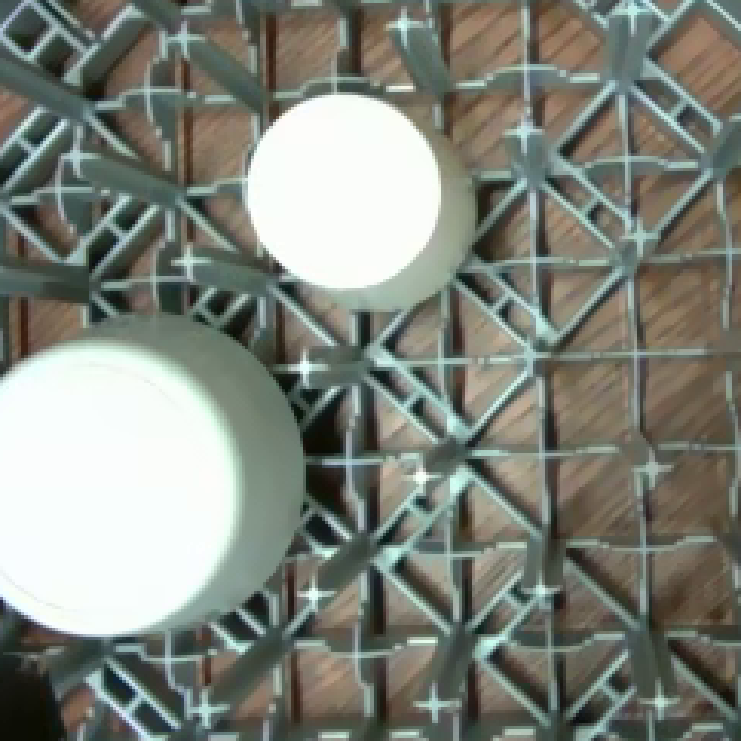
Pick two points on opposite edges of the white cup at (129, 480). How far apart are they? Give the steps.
True size ≈ 10.3 cm
Edge pixels: (81, 335), (178, 625)
Size in the image = √((178 - 81)² + (625 - 335)²) = 306 px
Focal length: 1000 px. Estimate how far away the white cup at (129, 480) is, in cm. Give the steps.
Distance from the camera = focal length × true size / size in the image = 1000 × 10.3 / 306 = 33.7 cm
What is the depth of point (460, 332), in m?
0.407
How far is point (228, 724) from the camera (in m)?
0.412
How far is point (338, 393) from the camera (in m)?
0.408
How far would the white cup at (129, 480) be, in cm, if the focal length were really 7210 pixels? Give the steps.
Distance from the camera = focal length × true size / size in the image = 7210 × 10.3 / 306 = 242.7 cm
